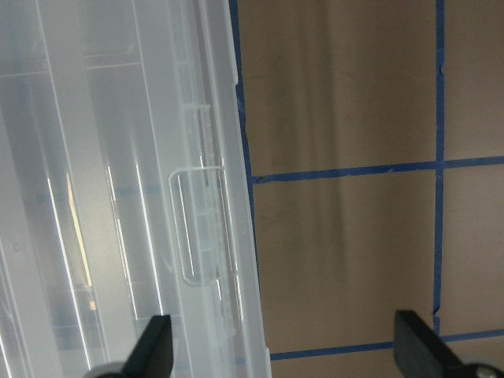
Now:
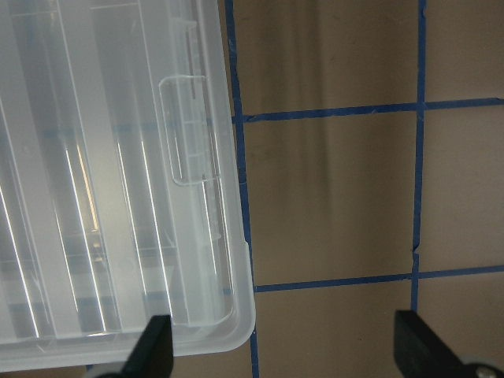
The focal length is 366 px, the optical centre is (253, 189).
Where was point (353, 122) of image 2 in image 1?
[369, 182]
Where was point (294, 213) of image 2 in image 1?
[307, 277]
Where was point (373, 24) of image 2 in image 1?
[389, 81]
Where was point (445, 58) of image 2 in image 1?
[464, 115]
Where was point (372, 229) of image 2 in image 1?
[390, 292]
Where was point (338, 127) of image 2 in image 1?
[353, 187]
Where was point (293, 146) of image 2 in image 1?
[306, 208]
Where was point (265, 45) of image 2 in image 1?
[276, 104]
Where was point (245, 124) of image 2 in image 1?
[255, 185]
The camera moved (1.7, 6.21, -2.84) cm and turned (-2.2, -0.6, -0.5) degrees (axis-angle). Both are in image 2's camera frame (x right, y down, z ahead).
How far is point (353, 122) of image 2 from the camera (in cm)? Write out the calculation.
Same point in image 1: (369, 182)
Lens distortion: small
Corrected for the turn = (369, 182) rotated by (2.2, 0.6, 0.5) degrees = (374, 169)
Shift in y = 169 − 122 = 47 px
Pixels from centre = 169 − 189 = -20 px
Depth = (focal length × move down − pixels from centre × move ahead) ÷ shift = (366 × 6.21 − (-20) × (-2.84)) ÷ 47 = (2272.86 − 56.8) ÷ 47 = 2216.06 ÷ 47 = 47.2 cm
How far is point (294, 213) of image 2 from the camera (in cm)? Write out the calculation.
Same point in image 1: (307, 277)
Lens distortion: small
Corrected for the turn = (307, 277) rotated by (2.2, 0.6, 0.5) degrees = (310, 263)
Shift in y = 263 − 213 = 50 px
Pixels from centre = 263 − 189 = 74 px
Depth = (focal length × move down − pixels from centre × move ahead) ÷ shift = (366 × 6.21 − 74 × (-2.84)) ÷ 50 = (2272.86 − (-210.16)) ÷ 50 = 2483.02 ÷ 50 = 49.7 cm
